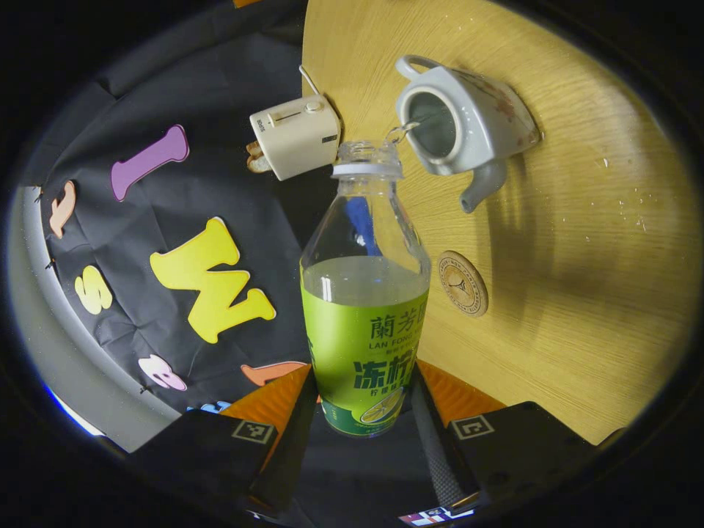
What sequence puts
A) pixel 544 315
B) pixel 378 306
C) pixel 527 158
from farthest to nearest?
pixel 544 315, pixel 527 158, pixel 378 306

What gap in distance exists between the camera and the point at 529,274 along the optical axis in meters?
0.170

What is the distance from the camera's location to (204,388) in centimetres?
63.7

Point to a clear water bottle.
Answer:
(365, 293)

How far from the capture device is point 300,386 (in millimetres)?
104

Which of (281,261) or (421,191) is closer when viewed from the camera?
(421,191)

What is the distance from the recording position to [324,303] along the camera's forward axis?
8.6cm

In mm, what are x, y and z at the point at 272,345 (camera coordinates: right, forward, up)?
(-239, 632, -275)

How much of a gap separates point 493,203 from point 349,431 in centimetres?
23.1

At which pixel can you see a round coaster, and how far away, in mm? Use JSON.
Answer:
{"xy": [463, 283], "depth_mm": 289}

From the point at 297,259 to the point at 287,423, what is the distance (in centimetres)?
52.5

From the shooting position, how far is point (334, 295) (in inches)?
3.29

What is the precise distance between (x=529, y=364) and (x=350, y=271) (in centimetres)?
28.1

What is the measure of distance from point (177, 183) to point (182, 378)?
0.765m

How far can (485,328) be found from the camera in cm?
27.8

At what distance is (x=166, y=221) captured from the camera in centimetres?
48.9

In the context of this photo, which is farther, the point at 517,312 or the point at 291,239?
the point at 291,239

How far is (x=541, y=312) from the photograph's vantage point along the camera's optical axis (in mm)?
166

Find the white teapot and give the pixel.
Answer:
[488, 117]

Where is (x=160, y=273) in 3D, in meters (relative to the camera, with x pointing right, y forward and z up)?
(-0.558, 0.515, -0.026)
